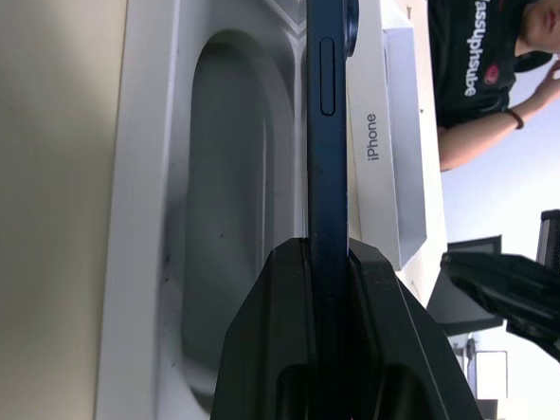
- depth to the point at (167, 18): 95 mm
- camera depth of the point at (270, 120): 147 mm
- the point at (72, 168) → the point at (0, 380) length: 46 mm
- z offset the point at (256, 165) from the point at (0, 380): 68 mm
- the point at (551, 353) distance from lens: 194 mm
- depth reading for the point at (120, 174): 94 mm
